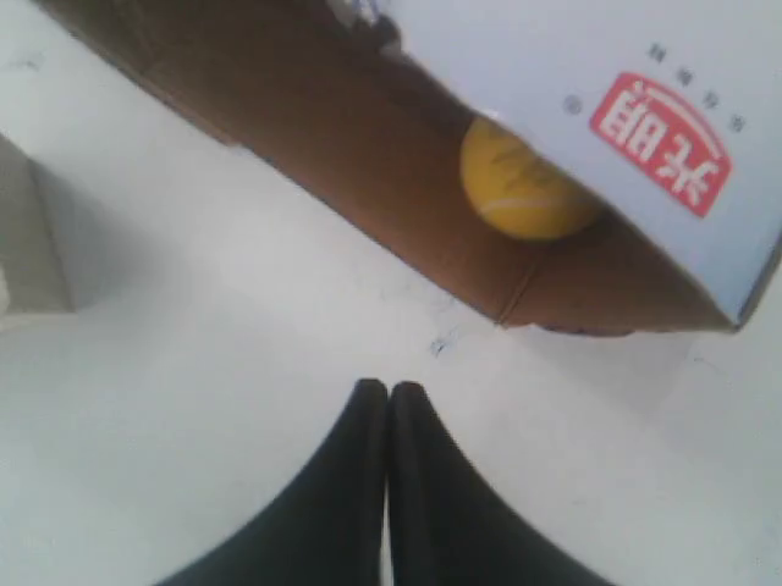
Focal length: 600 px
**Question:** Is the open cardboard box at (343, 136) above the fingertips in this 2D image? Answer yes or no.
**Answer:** yes

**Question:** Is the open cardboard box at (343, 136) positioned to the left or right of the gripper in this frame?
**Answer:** left

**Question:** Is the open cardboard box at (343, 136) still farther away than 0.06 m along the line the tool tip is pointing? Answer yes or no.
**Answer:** yes

